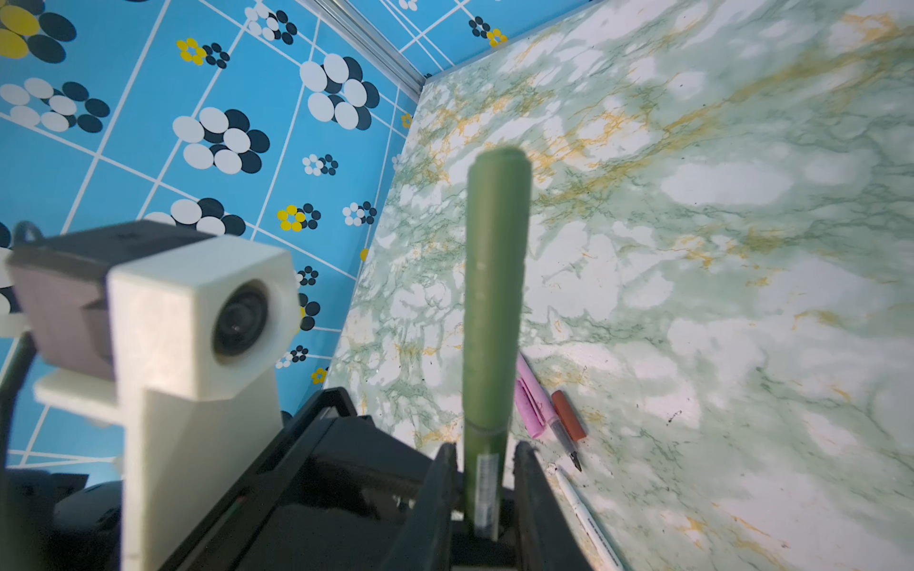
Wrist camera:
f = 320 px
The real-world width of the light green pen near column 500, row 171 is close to one centimetre.
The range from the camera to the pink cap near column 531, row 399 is thirty-one centimetres.
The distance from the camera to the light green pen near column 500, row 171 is six centimetres.
